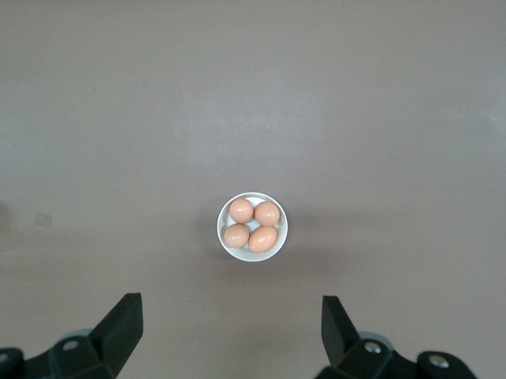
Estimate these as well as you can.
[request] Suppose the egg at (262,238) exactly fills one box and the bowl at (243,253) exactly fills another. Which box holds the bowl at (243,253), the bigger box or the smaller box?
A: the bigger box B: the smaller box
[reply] A
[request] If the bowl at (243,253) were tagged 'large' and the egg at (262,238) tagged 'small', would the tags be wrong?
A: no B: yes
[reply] A
